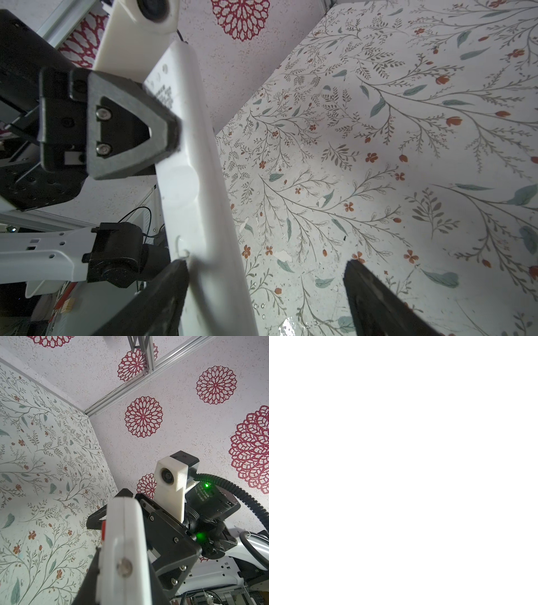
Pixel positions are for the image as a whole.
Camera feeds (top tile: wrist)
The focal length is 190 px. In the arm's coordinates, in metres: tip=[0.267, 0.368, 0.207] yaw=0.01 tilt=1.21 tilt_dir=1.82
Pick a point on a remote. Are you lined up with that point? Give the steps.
Remote: at (189, 189)
Going straight down, the gripper lands at: (353, 299)
Offset right in the image ≈ -0.023 m
Offset up in the image ≈ 0.033 m
Image right, in the arm's axes = (cos(yaw), sin(yaw)) = (cos(0.01), sin(0.01)) = (1.000, 0.010)
Image up, in the arm's axes = (-sin(yaw), cos(yaw)) = (-0.010, 1.000)
Move = offset right * image right + offset up * image up = -0.023 * (1.000, 0.010) + 0.033 * (-0.010, 1.000) = (-0.023, 0.033) m
Goal = tip + move = (0.267, 0.368) + (-0.023, 0.033) = (0.244, 0.401) m
Length of the move = sqrt((-0.023)^2 + 0.033^2) = 0.040 m
Lined up (within 0.02 m)? 0.040 >= 0.02, so no
